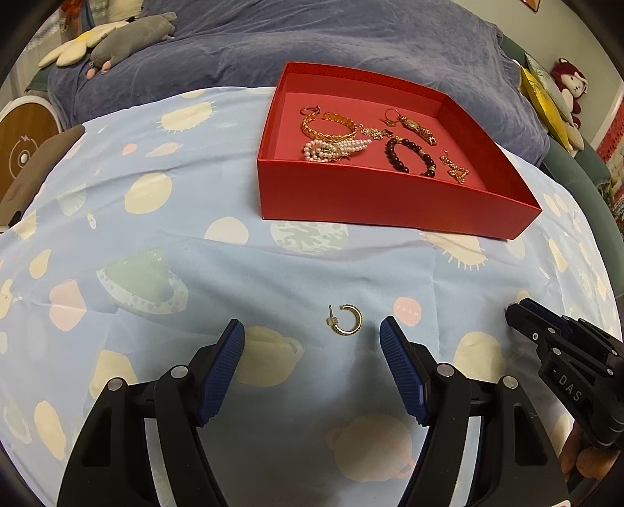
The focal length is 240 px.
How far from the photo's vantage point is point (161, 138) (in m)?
0.195

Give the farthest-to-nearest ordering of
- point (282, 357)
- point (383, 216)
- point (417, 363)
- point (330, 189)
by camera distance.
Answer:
point (383, 216), point (330, 189), point (282, 357), point (417, 363)

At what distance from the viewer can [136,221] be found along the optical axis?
14.3cm

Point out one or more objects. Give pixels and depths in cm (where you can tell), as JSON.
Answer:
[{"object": "purple blanket", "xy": [351, 39]}, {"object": "red box", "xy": [390, 199], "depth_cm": 14.3}]

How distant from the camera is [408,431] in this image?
10.0 cm

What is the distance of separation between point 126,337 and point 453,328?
201mm

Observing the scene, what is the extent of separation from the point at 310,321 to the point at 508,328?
0.157 metres

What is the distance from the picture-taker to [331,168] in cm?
12.2

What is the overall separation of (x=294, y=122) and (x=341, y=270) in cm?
17.8

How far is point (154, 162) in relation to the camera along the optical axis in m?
0.174

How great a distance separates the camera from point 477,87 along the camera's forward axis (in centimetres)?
59.4

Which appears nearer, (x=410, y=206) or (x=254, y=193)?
(x=410, y=206)

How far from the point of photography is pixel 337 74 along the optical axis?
9.80 inches

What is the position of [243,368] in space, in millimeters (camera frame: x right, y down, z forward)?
(-35, 53, 109)

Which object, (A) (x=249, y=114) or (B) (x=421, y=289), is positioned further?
(A) (x=249, y=114)

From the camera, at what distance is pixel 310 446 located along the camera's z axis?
93 mm

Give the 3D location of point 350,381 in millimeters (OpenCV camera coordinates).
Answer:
(19, 62, 113)

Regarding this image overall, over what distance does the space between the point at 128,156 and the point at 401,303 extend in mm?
283
